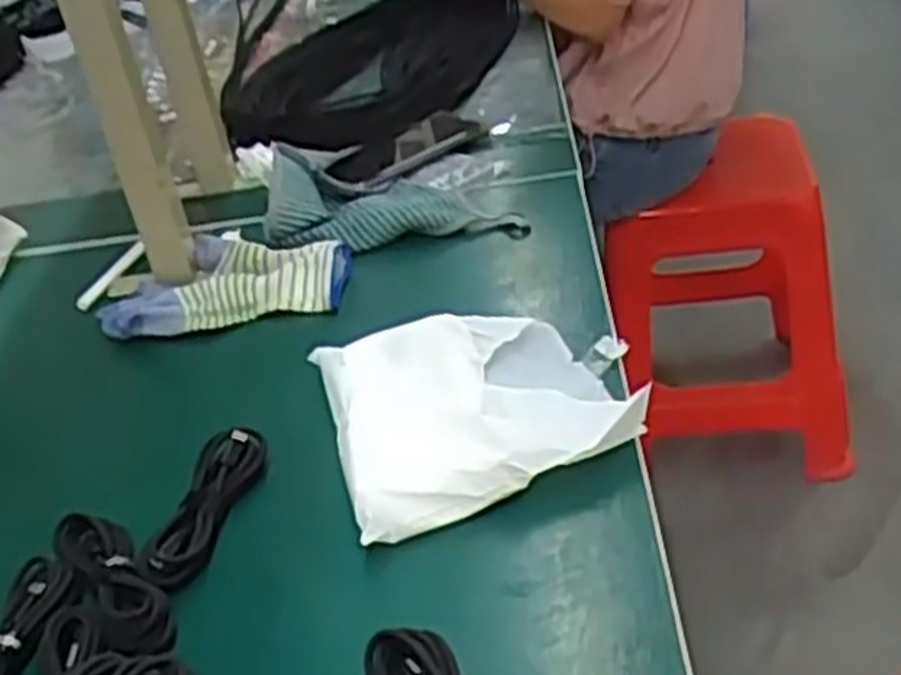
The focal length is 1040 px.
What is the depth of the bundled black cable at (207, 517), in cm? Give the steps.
Endpoints: (253, 429), (156, 584)
True span ≈ 10.3 cm
Apparent span = √((253 - 156)² + (584 - 429)²) = 183 px
Depth = focal length × true span / apparent span = 1040 × 10.3 / 183 = 58.5 cm
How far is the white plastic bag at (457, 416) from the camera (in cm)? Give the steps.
Endpoints: (342, 474), (649, 387)
True span ≈ 19.5 cm
Apparent span = √((649 - 342)² + (474 - 387)²) = 319 px
Depth = focal length × true span / apparent span = 1040 × 19.5 / 319 = 63.6 cm
